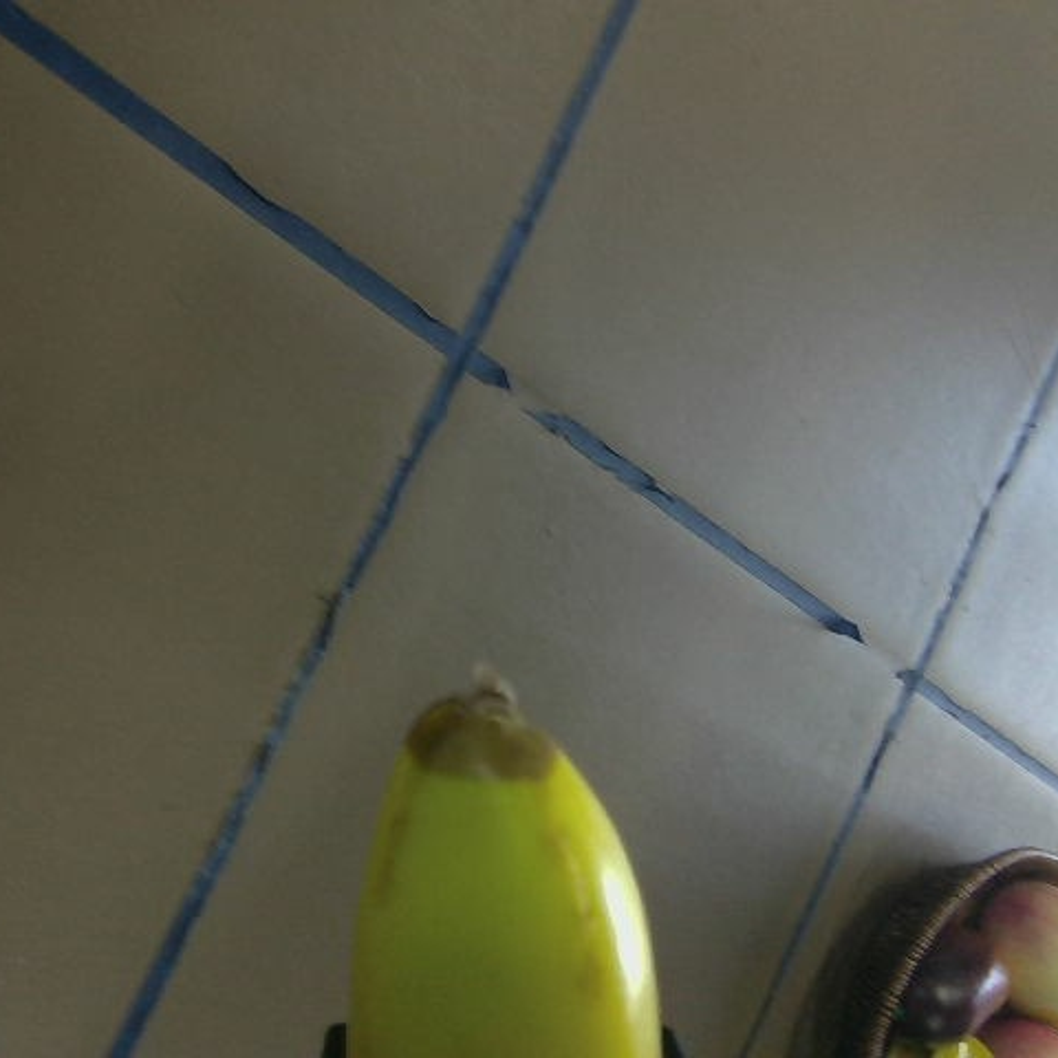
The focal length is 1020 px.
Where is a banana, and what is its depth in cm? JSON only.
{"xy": [501, 920], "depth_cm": 11.7}
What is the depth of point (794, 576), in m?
0.544
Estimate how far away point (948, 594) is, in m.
0.630
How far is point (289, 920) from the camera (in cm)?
41.6
